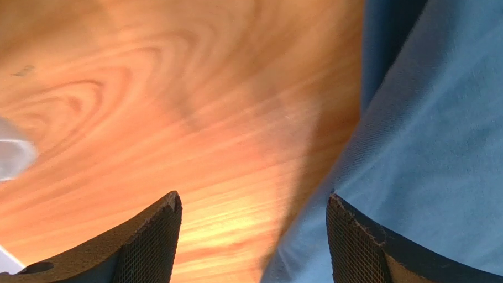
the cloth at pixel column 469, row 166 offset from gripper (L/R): right: 4.1 inches
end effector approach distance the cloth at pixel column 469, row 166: 1.0 inches
